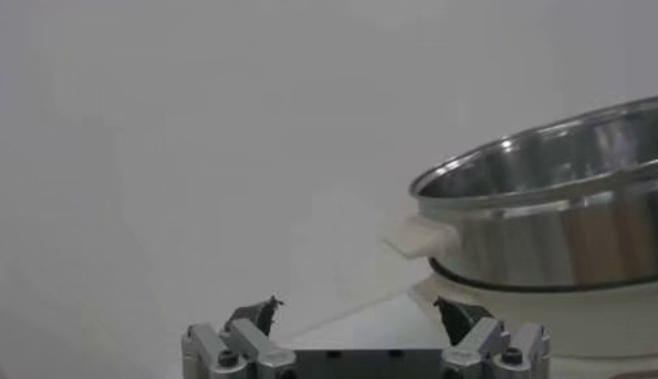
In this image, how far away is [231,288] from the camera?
2.235 feet

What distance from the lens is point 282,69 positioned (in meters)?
0.647

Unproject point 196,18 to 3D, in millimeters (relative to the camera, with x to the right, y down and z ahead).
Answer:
(-188, -241, 621)

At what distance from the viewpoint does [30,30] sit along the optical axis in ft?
1.946

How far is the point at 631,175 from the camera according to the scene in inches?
9.88

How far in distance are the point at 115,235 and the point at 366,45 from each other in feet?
1.558

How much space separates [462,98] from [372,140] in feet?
0.528

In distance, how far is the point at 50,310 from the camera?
0.648 metres

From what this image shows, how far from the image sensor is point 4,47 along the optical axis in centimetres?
59.1

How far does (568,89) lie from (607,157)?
295 millimetres

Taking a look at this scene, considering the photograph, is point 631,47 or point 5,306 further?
point 631,47

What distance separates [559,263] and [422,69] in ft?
1.521

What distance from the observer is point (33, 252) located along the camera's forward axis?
0.632 m

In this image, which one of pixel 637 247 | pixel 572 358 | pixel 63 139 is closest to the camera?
pixel 637 247

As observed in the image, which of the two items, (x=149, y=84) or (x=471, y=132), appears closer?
(x=149, y=84)

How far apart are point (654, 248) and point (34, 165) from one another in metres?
0.720

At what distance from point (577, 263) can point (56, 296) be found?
69.5 cm

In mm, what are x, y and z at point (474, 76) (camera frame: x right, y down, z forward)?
(232, -179, 688)

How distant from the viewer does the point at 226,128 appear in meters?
0.647

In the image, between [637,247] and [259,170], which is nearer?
[637,247]

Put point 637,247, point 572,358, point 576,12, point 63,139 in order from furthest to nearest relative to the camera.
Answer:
point 576,12, point 63,139, point 572,358, point 637,247

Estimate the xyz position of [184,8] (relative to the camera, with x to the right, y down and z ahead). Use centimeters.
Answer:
(-20.4, -25.4, 61.7)

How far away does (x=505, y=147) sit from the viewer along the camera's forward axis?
49.2cm
